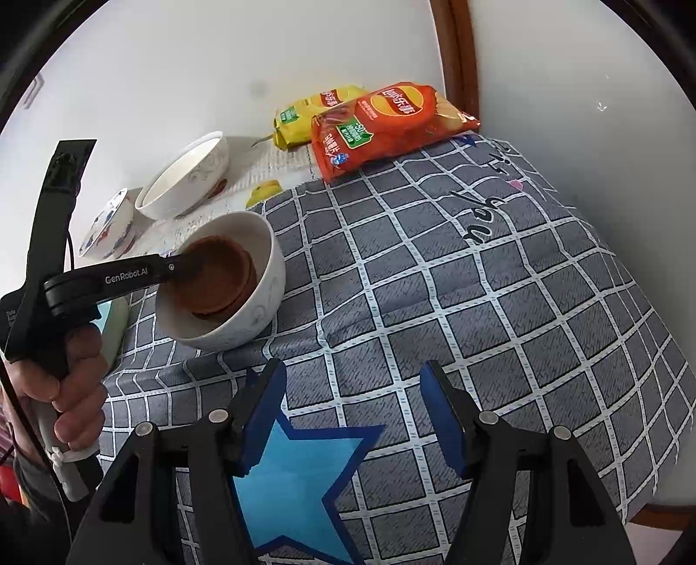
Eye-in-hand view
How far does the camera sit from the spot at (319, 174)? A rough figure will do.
0.30 m

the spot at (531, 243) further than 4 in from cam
yes

